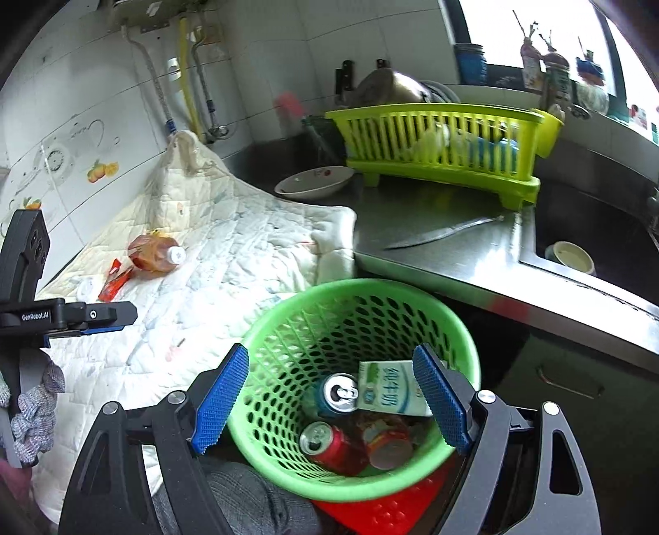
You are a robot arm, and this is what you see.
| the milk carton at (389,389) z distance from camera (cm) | 27.3 |
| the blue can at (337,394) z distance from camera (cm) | 30.7 |
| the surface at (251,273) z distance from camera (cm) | 33.6 |
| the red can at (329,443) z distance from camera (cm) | 28.7 |
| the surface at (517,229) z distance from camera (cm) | 30.6 |
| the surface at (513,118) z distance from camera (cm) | 24.0 |
